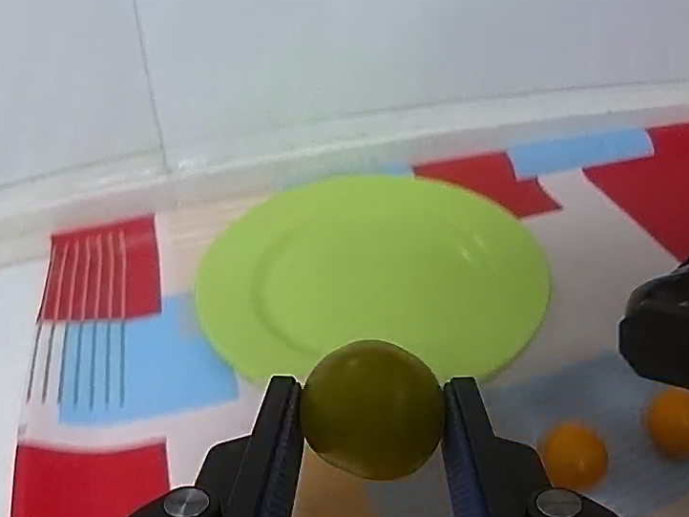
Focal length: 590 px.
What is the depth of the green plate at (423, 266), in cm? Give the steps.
Physical size ≈ 21.9 cm
Edges: (197, 278), (549, 278)
Size in pixels = 549 − 197 = 352 px
Distance = focal length × physical size ÷ size in pixels = 590 × 21.9 ÷ 352 = 36.7 cm
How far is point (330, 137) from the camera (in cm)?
45.4
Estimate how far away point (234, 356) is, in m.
0.302
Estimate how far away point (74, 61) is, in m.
0.360
